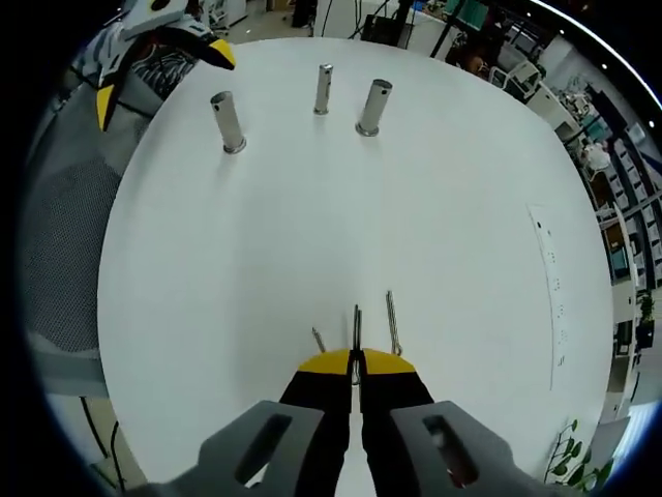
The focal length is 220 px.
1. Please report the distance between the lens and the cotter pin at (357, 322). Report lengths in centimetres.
The camera is 15.4 centimetres from the cotter pin at (357, 322).
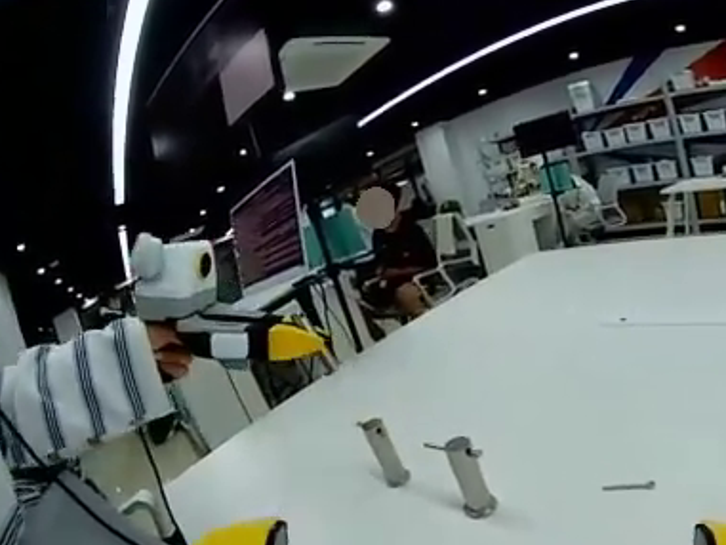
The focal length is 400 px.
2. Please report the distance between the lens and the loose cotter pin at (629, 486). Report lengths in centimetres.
The camera is 20.7 centimetres from the loose cotter pin at (629, 486).
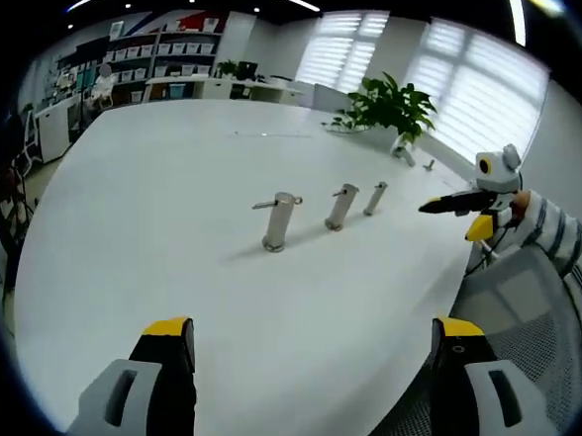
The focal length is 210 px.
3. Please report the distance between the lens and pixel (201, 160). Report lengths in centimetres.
The camera is 34.8 centimetres from pixel (201, 160).
